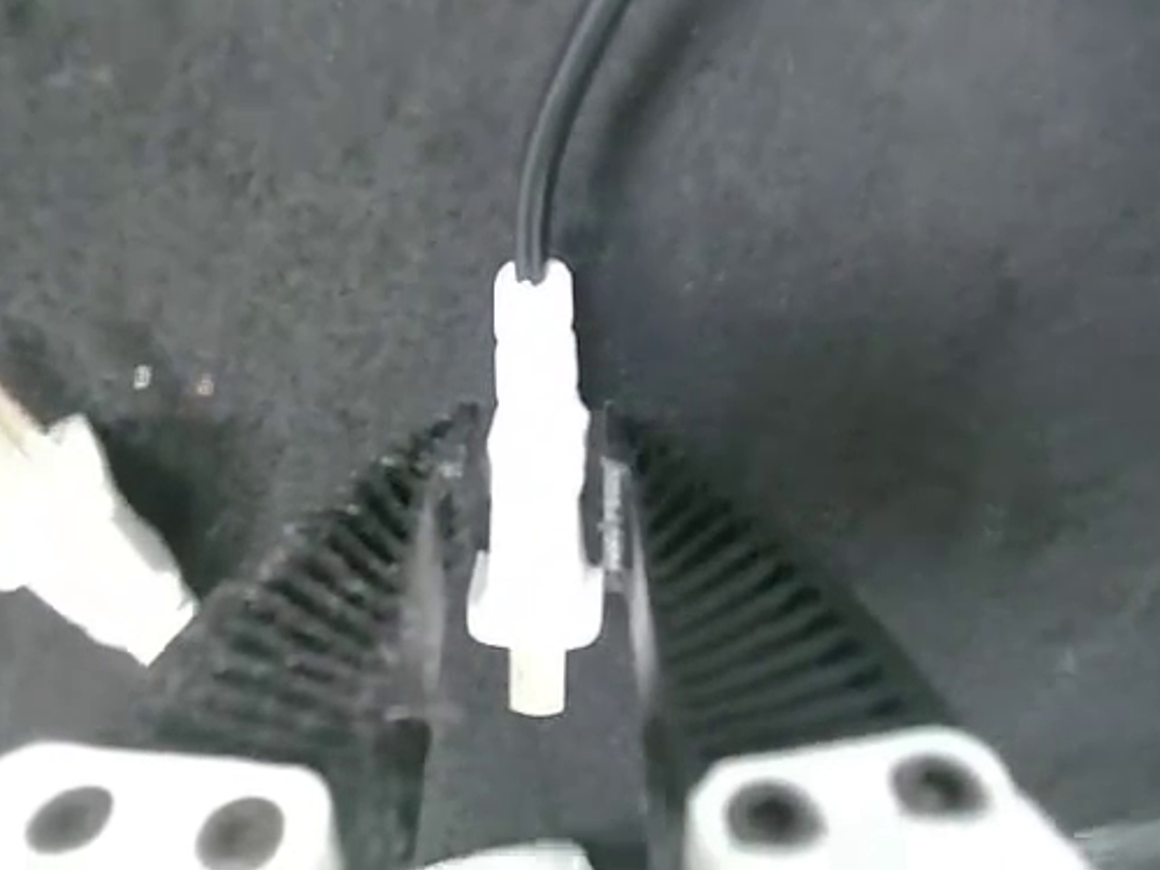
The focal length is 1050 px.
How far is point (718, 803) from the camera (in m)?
0.071
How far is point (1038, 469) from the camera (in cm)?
12.8
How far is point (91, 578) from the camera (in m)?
0.127
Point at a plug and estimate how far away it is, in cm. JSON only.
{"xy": [537, 353], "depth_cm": 11.2}
